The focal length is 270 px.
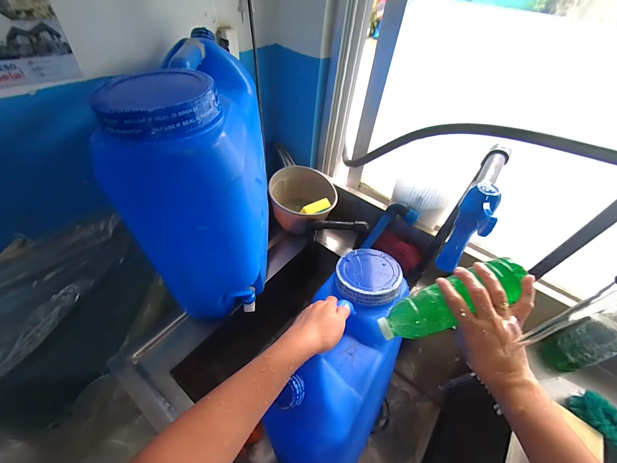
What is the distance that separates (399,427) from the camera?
0.737 metres

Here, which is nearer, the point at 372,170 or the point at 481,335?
the point at 481,335

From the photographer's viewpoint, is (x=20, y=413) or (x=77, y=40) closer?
(x=77, y=40)

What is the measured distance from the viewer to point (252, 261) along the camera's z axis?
0.442 metres

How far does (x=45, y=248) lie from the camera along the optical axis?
479 millimetres

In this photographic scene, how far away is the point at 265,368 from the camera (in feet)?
1.017

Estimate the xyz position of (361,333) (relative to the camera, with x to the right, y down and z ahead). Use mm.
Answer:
(89, 169, 447)

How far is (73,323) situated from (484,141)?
100.0 centimetres

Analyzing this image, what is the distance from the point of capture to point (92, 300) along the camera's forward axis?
24.12 inches

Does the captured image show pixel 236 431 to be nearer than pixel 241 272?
Yes

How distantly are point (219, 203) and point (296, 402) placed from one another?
266 mm

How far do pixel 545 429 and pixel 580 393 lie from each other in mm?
318

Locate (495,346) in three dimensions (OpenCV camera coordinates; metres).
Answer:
(0.226, 0.139, 0.324)

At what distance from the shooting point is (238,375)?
0.308m

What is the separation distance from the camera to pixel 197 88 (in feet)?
0.886

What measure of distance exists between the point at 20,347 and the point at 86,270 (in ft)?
0.526

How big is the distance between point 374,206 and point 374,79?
0.296 metres

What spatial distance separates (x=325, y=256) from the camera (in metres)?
0.735

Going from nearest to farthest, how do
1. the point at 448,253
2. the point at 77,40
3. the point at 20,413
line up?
the point at 448,253 → the point at 77,40 → the point at 20,413

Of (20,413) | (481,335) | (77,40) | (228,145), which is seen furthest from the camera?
(20,413)

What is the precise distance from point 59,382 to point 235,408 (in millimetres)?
649

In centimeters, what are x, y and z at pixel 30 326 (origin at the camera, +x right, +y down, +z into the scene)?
(-51.3, 17.5, 49.4)

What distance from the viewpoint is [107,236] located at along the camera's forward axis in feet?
1.718
